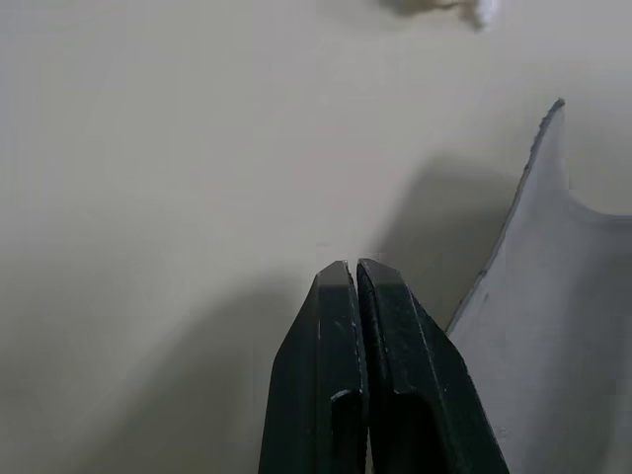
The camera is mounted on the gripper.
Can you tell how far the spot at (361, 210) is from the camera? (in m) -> 0.135 metres.
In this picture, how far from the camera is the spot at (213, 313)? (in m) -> 0.116 metres.
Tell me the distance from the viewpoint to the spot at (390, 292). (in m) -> 0.075 metres.
